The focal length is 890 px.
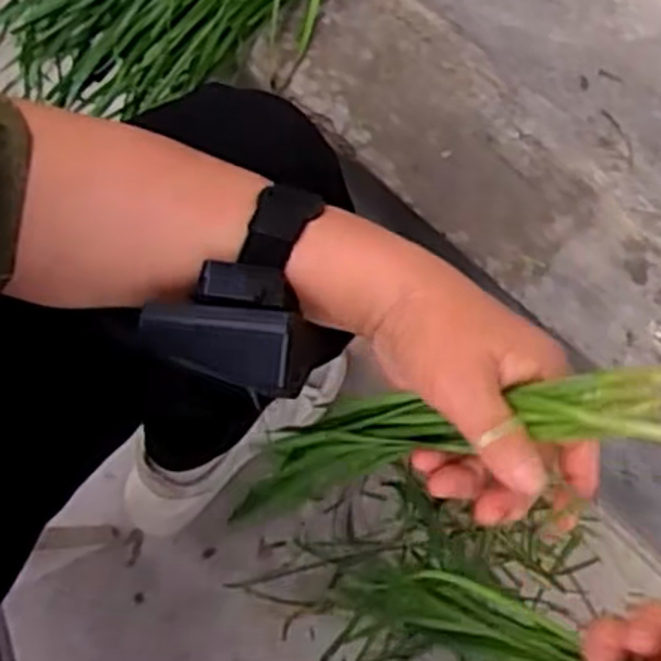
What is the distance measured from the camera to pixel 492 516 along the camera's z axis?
0.36 metres

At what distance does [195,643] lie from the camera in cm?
83.0

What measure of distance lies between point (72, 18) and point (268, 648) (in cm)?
53.8

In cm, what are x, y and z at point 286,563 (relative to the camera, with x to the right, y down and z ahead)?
(-3.4, 20.1, 83.6)

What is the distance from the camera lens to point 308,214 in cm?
38.6

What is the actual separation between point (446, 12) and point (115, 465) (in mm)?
532

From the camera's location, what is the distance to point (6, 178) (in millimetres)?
393

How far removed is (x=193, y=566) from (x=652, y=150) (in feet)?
1.81

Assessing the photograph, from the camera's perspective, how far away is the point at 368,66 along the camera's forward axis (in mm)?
581

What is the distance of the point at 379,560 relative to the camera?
81.8cm

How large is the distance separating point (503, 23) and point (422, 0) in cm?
5.9

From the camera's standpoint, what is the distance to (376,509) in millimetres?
835

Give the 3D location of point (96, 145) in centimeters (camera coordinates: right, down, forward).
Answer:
(-10.2, -8.3, 40.5)

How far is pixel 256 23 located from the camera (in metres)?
0.60

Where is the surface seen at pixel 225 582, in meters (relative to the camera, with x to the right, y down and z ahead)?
(-0.087, 0.216, 0.840)

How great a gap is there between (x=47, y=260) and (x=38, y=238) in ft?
0.04

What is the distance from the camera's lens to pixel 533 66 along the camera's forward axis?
1.840ft
